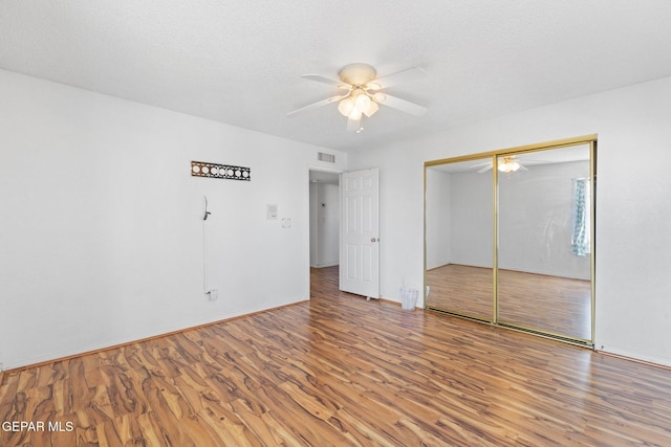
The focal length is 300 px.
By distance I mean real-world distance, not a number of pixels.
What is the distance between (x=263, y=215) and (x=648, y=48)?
4129 mm

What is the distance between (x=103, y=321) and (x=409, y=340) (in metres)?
3.15

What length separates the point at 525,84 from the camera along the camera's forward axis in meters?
2.76

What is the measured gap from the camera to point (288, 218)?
4.66m

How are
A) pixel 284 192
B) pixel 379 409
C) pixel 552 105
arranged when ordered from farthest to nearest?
1. pixel 284 192
2. pixel 552 105
3. pixel 379 409

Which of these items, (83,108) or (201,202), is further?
(201,202)

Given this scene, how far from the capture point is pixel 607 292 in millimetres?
2951

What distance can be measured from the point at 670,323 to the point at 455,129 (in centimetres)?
290

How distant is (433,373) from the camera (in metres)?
2.55

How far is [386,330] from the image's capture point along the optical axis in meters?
3.56

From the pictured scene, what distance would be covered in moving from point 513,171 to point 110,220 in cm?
453

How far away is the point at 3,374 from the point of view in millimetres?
2484

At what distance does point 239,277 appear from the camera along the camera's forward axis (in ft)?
13.3

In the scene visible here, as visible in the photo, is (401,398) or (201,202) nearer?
(401,398)

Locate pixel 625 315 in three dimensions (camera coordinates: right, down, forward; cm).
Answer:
(276, 88, 285)

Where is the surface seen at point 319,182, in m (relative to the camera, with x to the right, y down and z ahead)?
(-0.44, -1.11, 8.13)

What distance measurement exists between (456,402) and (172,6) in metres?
3.16

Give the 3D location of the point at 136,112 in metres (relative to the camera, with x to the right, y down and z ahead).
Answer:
(-2.12, -1.19, 3.20)

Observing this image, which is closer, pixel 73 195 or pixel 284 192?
pixel 73 195

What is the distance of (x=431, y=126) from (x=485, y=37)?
76.7 inches

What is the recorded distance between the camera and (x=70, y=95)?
2812 millimetres

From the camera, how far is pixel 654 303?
8.91ft

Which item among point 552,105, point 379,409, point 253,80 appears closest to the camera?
point 379,409
